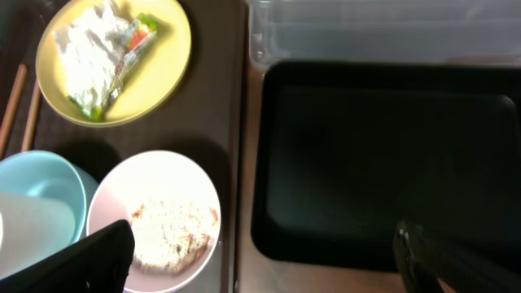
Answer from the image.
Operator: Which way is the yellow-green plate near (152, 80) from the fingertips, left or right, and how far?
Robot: Estimate: 0.124 meters to the left.
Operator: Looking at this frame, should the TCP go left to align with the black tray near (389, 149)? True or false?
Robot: false
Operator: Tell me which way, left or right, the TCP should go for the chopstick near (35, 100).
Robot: For the chopstick near (35, 100), it's left.
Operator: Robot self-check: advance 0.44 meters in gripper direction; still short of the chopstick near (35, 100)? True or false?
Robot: false
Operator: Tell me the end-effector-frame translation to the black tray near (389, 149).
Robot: It's 0.133 meters to the right, 0.044 meters down and 0.172 meters forward.
